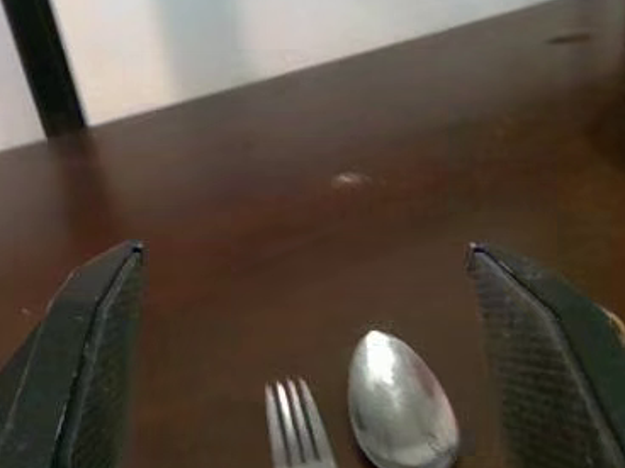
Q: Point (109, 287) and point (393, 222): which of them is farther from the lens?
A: Point (393, 222)
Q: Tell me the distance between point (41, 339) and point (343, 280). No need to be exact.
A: Approximately 30 cm
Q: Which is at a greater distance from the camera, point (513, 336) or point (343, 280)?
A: Point (343, 280)
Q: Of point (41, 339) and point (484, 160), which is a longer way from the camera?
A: Point (484, 160)
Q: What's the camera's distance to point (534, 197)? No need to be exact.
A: Approximately 42 cm
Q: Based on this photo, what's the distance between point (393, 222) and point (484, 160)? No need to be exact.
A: Approximately 9 cm
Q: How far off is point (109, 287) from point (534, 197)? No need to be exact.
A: Approximately 36 cm
